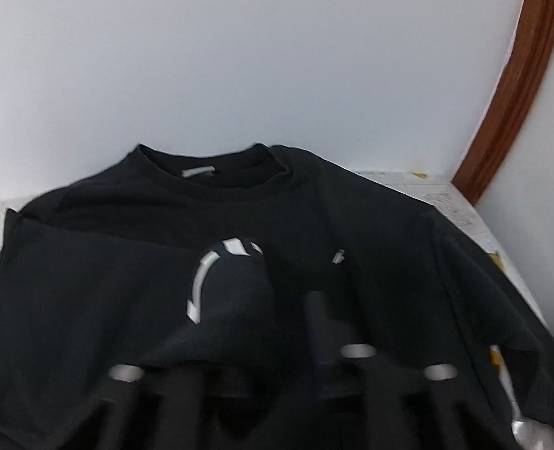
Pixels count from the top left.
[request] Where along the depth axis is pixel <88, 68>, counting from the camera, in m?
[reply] 0.221 m.
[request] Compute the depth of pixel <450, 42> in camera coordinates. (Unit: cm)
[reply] 28.8 cm.
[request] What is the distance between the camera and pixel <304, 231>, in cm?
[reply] 27.2 cm.
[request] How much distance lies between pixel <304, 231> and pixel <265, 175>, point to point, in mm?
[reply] 88 mm.
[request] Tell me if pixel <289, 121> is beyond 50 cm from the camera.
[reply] No.
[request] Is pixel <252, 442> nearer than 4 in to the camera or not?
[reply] No.
